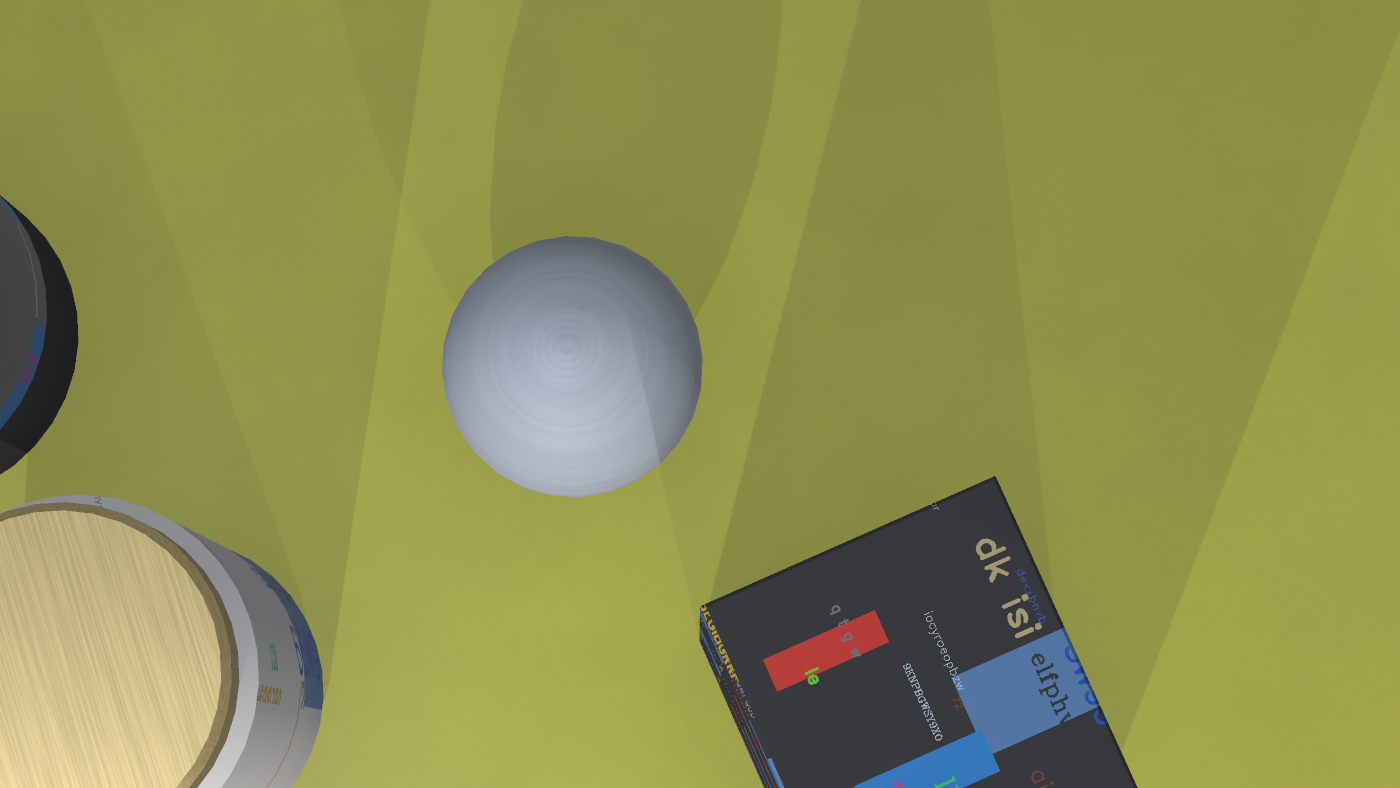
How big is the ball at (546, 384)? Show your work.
Actual size ~ 6.5 cm
Endpoints: (467, 440), (679, 292)
Size in the image = sqrt((679 - 467)**2 + (440 - 292)**2) = 259 px
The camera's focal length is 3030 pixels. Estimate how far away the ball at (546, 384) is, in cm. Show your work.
Depth = focal length * actual size / size in the image = 3030 * 6.5 / 259 = 76.0 cm
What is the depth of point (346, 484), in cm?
80.5
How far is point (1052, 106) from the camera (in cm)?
81.9
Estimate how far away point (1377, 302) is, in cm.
81.2
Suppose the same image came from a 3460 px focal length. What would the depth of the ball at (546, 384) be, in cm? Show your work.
Depth = focal length * actual size / size in the image = 3460 * 6.5 / 259 = 86.8 cm
